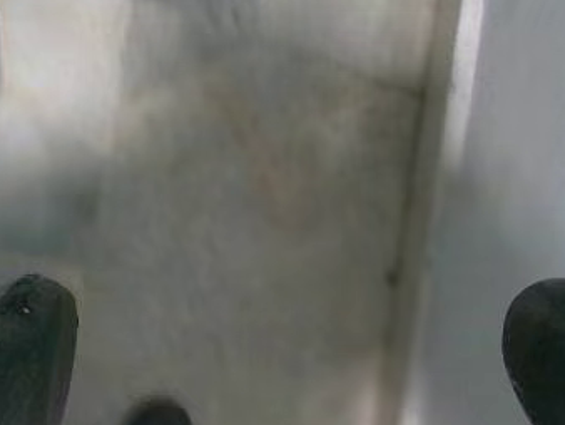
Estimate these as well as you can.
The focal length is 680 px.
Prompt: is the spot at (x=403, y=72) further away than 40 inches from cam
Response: no

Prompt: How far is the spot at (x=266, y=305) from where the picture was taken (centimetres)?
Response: 64.7 centimetres

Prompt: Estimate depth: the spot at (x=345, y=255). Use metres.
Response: 0.659 metres

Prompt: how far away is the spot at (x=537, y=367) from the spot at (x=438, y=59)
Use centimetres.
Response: 59.0 centimetres

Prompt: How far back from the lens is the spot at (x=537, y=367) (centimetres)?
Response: 9.6 centimetres

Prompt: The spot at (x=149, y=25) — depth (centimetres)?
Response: 66.5 centimetres

